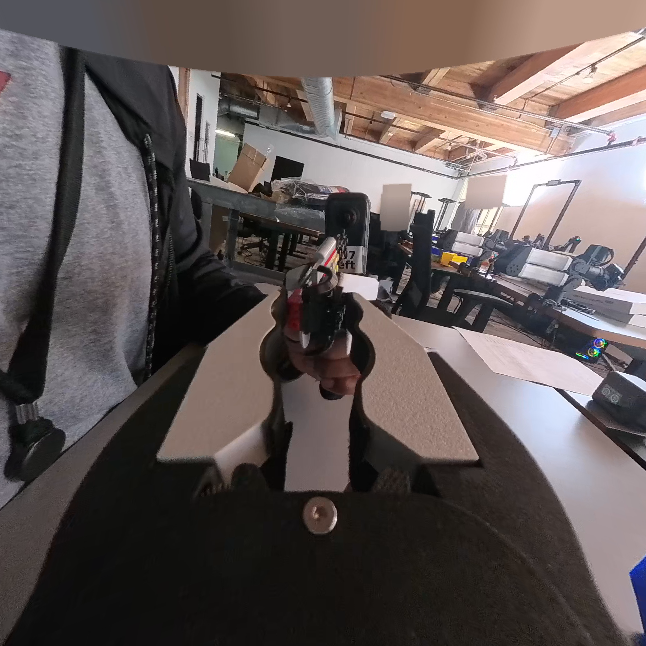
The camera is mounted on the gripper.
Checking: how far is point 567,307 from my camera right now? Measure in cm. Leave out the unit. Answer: 125.0
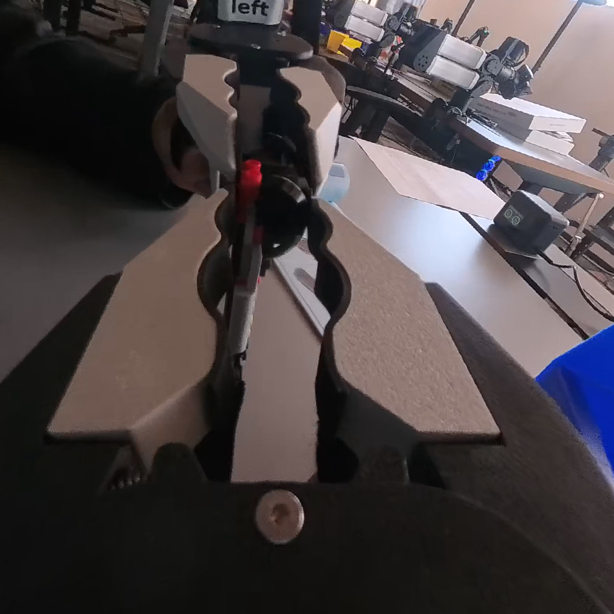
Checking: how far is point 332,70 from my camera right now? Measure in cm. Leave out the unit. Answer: 20.9
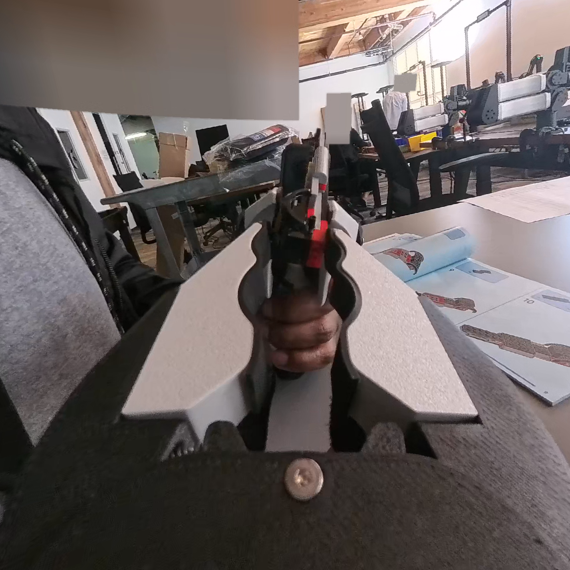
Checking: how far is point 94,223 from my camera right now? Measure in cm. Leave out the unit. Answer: 31.7
